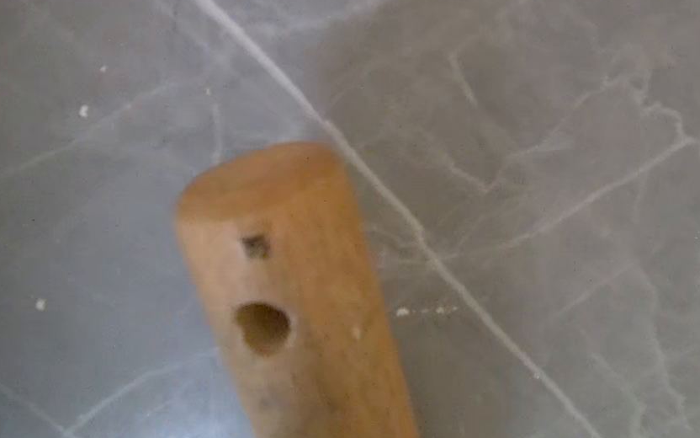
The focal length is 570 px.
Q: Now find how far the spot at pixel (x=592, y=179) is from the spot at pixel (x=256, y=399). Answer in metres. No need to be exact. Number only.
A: 0.07
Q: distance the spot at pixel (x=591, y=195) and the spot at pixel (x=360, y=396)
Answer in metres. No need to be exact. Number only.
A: 0.06
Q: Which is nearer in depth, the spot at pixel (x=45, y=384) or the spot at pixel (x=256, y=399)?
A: spot at pixel (x=256, y=399)
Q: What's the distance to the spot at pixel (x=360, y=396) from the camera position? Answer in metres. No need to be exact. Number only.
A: 0.08
